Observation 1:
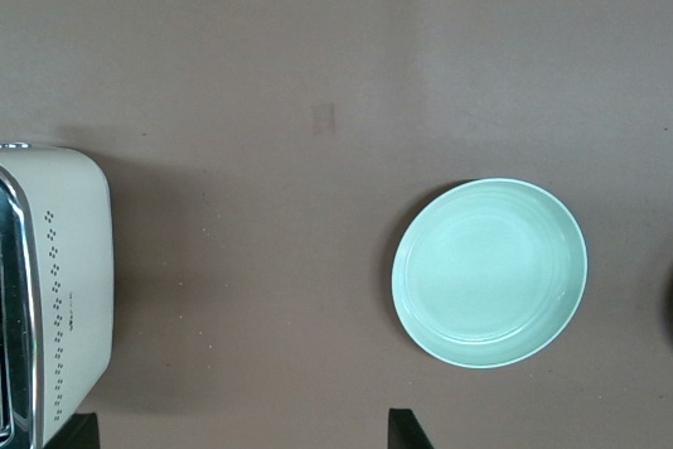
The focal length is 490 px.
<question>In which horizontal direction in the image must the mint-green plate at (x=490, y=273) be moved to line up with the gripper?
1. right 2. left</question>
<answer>2.</answer>
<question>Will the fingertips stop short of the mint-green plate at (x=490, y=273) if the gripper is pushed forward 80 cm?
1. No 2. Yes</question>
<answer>1.</answer>
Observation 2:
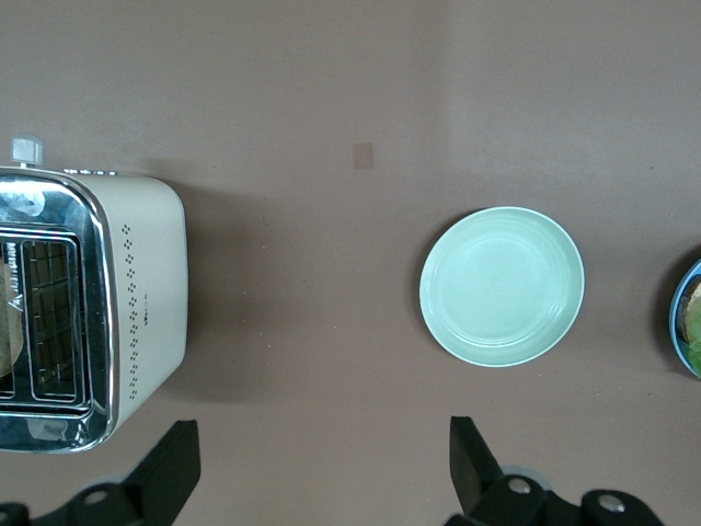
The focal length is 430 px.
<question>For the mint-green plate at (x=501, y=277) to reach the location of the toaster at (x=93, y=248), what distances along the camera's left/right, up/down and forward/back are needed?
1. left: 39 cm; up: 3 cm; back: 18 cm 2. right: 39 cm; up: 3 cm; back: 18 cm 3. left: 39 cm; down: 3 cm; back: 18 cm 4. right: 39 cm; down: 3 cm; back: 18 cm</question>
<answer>1.</answer>
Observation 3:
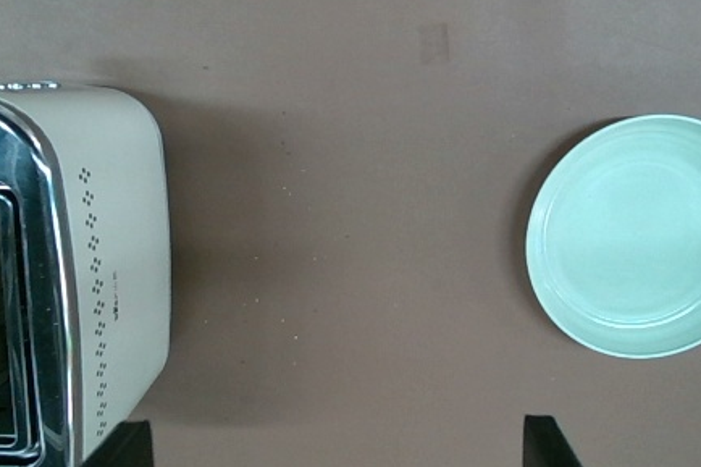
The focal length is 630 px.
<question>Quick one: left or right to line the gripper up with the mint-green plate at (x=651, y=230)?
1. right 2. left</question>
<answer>1.</answer>
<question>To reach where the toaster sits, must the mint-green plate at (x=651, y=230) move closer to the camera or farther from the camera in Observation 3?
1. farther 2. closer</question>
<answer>2.</answer>
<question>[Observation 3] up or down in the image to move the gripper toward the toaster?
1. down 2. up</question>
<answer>2.</answer>
